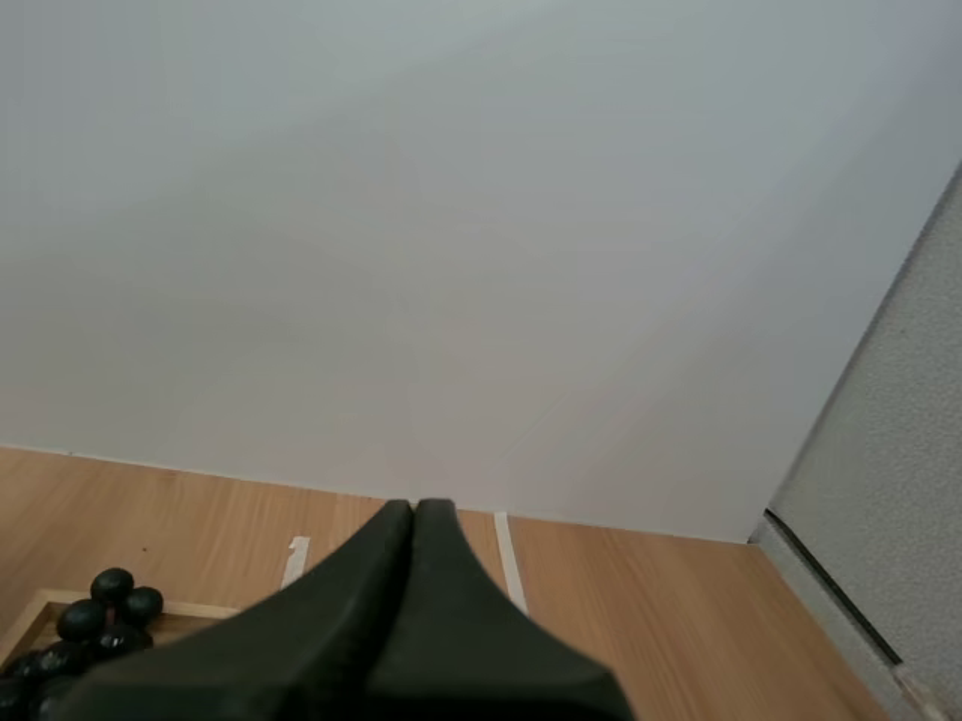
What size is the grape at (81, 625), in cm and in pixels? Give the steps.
True size ≈ 1.9 cm
Edges: (81, 600), (81, 640)
Apparent size = 640 − 600 = 40 px
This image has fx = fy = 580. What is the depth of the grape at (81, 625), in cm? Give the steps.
Distance from the camera = focal length × true size ÷ apparent size = 580 × 1.9 ÷ 40 = 27.6 cm
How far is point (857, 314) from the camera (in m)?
0.471
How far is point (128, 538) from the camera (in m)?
0.397
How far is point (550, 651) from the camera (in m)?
0.061
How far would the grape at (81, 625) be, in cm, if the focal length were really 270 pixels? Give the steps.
Distance from the camera = focal length × true size ÷ apparent size = 270 × 1.9 ÷ 40 = 12.8 cm
